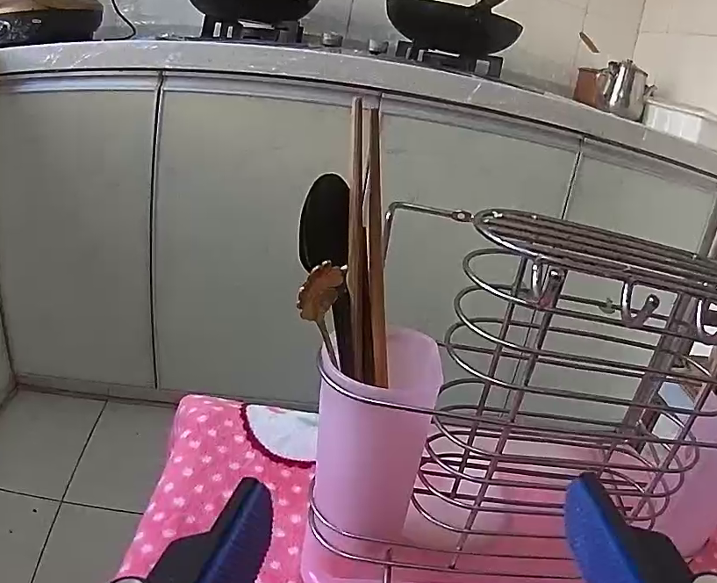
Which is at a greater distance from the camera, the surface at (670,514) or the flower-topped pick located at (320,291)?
The surface at (670,514)
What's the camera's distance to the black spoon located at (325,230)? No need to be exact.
254 mm
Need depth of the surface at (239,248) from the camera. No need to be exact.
1012 mm
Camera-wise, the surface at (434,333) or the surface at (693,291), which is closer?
The surface at (693,291)
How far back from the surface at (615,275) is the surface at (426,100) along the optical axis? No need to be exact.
719 mm
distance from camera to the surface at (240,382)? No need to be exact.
1144 mm
